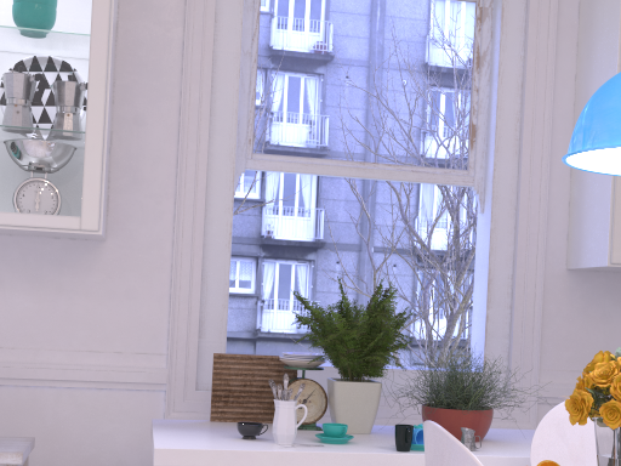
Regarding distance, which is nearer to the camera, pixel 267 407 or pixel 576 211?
pixel 267 407

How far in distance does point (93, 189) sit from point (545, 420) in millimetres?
1648

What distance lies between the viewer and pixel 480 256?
171 inches

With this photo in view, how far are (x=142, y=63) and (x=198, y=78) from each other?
21 cm

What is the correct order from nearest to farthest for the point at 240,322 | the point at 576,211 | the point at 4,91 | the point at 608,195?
the point at 4,91
the point at 608,195
the point at 576,211
the point at 240,322

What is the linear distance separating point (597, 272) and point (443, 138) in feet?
2.70

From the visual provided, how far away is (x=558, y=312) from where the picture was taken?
13.9 ft

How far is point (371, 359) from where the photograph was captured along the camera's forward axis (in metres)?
3.47

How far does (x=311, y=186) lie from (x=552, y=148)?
338cm

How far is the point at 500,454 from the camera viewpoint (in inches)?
125

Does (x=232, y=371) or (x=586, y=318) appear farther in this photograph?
(x=586, y=318)

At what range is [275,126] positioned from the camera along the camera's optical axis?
14.0 ft

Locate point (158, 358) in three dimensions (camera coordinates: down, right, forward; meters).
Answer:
(0.47, -0.56, 3.99)

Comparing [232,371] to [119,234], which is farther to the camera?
[119,234]

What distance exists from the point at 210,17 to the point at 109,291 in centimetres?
109

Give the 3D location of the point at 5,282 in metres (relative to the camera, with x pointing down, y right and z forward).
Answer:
(0.18, -1.10, 3.93)

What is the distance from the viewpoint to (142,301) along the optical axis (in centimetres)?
400

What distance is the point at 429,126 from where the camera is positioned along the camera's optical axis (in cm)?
436

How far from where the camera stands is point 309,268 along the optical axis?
748 centimetres

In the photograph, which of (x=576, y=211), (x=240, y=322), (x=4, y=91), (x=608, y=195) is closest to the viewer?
(x=4, y=91)

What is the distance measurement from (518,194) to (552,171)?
17 cm

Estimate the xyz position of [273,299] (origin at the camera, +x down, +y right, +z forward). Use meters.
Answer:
(0.46, -0.25, 7.43)

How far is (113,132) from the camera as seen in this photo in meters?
4.02
